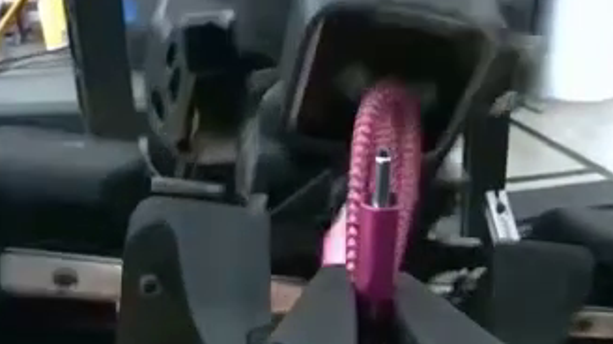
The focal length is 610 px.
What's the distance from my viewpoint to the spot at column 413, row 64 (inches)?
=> About 5.6 inches
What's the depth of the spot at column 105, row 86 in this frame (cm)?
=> About 44.3 centimetres
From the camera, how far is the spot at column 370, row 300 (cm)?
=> About 9.3 centimetres
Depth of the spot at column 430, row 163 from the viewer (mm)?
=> About 161 millimetres
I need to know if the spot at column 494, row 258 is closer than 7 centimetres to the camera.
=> No
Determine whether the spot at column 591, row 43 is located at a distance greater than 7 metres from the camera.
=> No
